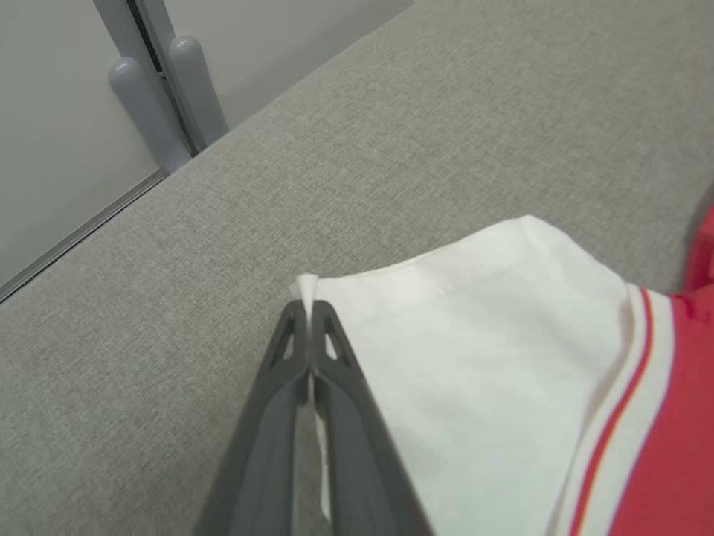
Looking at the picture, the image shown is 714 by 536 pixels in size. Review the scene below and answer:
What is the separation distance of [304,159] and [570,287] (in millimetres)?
128

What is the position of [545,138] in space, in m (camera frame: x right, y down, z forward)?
(0.094, -0.065, 0.193)

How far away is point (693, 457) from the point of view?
0.421ft

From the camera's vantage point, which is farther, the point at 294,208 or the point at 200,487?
the point at 294,208

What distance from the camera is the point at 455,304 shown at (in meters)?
0.15

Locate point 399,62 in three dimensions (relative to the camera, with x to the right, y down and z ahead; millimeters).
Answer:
(24, -119, 217)

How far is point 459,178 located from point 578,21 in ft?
0.57

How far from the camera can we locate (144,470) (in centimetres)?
11.1

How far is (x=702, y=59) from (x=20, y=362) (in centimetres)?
40.8

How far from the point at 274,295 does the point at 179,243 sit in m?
0.05

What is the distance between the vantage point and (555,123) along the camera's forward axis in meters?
0.20

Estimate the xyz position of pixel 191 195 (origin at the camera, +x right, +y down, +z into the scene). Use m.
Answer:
(-0.078, -0.034, 0.165)

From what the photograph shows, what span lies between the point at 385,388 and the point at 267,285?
0.06m

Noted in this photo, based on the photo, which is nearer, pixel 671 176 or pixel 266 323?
pixel 266 323

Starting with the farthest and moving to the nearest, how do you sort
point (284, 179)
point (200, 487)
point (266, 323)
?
point (284, 179) > point (266, 323) > point (200, 487)

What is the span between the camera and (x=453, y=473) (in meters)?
0.12

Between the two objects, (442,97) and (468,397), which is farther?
(442,97)

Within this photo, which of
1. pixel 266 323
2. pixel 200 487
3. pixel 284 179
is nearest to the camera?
pixel 200 487

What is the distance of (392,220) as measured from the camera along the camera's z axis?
163 millimetres

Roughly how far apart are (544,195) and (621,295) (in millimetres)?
54

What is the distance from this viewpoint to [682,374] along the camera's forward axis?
0.450ft

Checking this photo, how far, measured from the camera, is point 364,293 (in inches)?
5.80

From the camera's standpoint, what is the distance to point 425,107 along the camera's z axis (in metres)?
0.20
